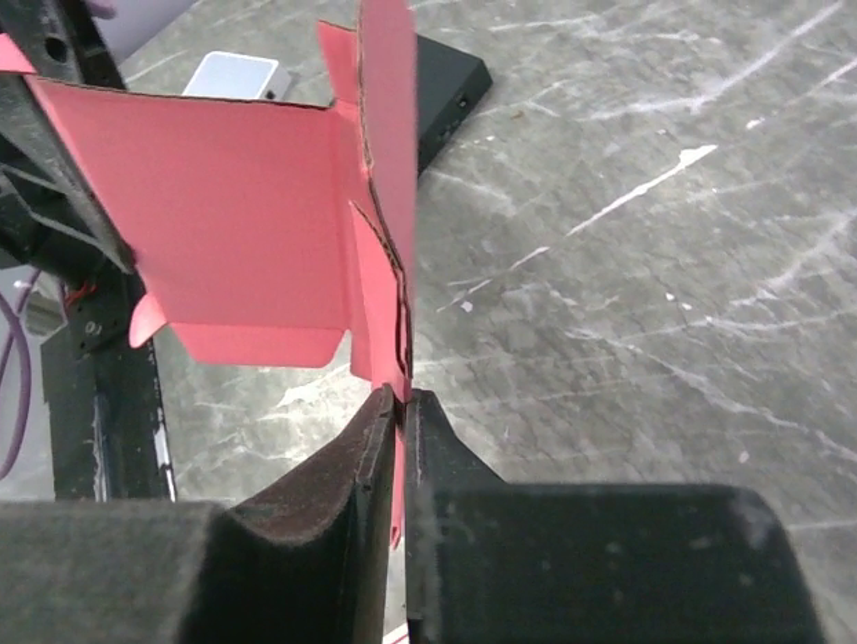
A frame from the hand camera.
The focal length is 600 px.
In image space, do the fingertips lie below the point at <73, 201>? yes
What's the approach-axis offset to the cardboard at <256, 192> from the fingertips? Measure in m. 0.073 m
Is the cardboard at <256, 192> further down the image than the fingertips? no
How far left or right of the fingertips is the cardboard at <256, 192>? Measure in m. 0.049 m left
